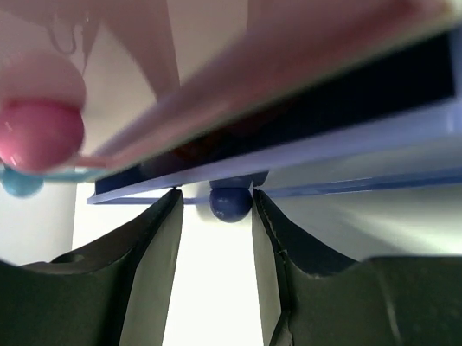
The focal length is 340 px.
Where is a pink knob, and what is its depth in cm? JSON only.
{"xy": [37, 134], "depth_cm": 7.3}
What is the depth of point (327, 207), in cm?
15.5
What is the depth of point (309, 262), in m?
0.074
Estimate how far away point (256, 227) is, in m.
0.126
